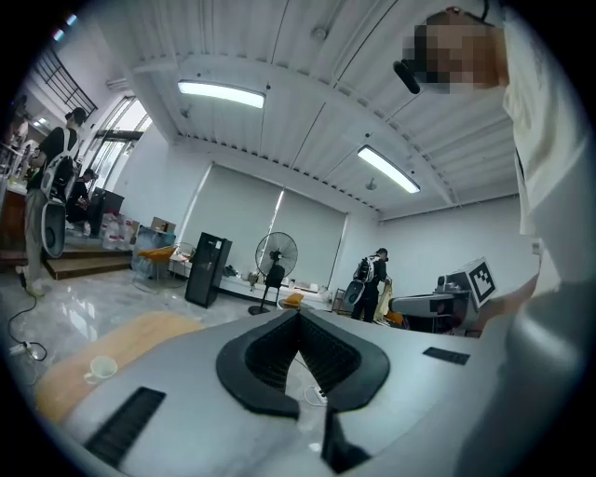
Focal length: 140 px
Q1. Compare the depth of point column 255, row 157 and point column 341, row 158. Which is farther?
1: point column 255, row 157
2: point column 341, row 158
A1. 1: point column 255, row 157

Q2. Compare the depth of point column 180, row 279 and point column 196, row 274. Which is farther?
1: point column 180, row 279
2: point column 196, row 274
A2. 1: point column 180, row 279

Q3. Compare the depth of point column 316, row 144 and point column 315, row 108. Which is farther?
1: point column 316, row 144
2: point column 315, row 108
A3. 1: point column 316, row 144

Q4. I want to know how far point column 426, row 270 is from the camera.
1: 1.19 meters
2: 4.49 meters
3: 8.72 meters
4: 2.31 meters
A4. 4: 2.31 meters

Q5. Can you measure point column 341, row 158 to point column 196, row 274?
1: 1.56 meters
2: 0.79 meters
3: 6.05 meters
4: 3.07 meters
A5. 4: 3.07 meters

